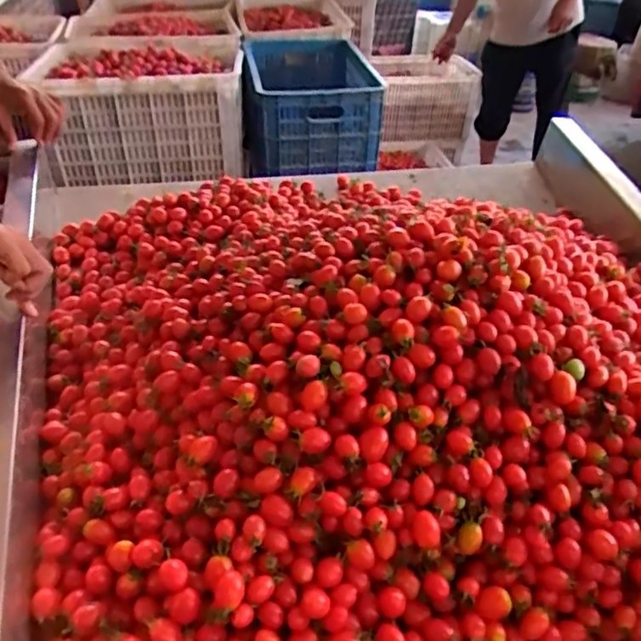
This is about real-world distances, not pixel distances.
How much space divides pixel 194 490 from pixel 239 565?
83 mm

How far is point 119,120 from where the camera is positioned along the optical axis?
1.463 metres

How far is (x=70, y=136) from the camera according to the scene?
4.835 feet

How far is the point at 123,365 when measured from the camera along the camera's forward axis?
744 millimetres

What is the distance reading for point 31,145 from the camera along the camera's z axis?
3.417ft

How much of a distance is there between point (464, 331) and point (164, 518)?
0.361 m

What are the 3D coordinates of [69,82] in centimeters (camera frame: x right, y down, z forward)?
(-60.6, -57.5, 143.4)

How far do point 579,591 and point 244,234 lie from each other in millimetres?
647

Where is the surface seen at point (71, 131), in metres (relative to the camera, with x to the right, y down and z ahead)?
(-0.613, -0.467, 1.467)

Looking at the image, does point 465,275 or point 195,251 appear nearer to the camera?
point 465,275

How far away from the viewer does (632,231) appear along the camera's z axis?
41.04 inches

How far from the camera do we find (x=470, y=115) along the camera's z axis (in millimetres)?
2646

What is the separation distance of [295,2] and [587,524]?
201.3 centimetres

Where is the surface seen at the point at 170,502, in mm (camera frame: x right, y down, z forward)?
(-146, 178, 580)

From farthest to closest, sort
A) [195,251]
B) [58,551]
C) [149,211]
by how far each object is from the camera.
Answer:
[149,211]
[195,251]
[58,551]

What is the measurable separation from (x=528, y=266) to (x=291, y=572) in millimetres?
453

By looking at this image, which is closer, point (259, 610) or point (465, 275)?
point (259, 610)

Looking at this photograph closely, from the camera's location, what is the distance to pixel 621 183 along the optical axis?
1.081 metres

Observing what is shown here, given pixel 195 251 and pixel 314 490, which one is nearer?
pixel 314 490

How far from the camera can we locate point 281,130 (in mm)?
1547

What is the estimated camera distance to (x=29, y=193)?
1055mm

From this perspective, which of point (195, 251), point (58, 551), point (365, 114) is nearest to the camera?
point (58, 551)

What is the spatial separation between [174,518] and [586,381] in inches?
17.93
